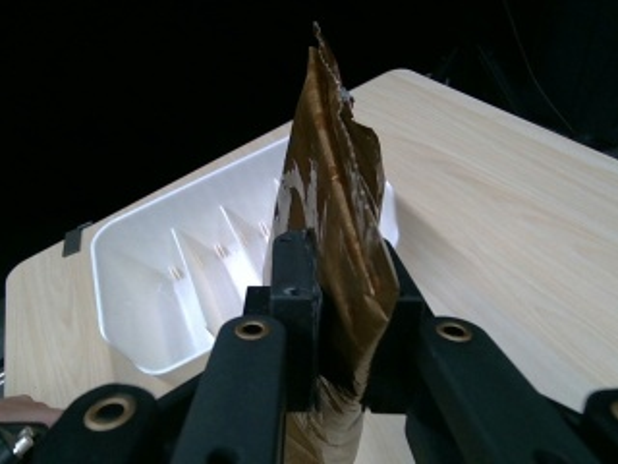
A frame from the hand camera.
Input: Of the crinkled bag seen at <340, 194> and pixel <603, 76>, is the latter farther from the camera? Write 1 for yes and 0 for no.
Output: 1
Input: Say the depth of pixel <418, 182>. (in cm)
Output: Depth: 44.8 cm.
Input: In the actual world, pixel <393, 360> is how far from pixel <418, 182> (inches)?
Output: About 15.3 in apart.
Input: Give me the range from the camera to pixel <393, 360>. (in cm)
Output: 7.9 cm from the camera.
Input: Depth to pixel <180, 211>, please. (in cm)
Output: About 37.9 cm from the camera.
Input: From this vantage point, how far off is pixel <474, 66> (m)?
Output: 1.400 m, roughly.
